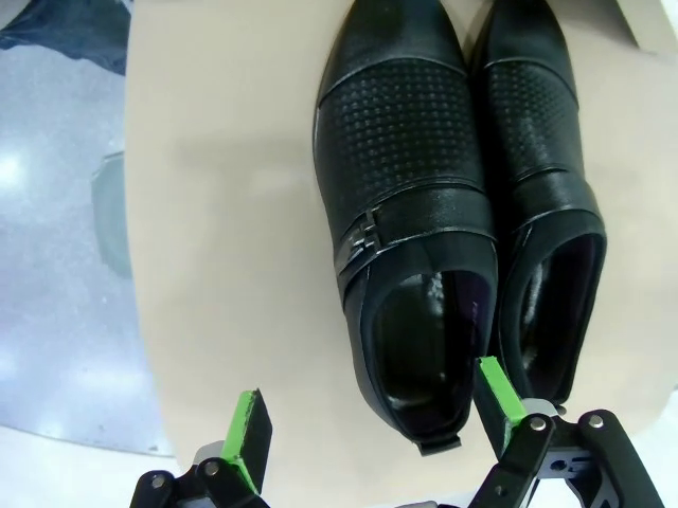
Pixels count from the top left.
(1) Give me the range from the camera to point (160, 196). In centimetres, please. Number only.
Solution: 22.1
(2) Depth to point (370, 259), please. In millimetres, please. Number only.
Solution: 171
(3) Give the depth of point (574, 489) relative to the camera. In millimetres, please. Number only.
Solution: 85
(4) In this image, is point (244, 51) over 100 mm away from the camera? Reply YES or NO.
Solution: YES
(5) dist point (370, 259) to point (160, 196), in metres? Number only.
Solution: 0.145
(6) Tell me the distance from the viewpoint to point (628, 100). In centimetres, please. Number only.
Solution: 23.6
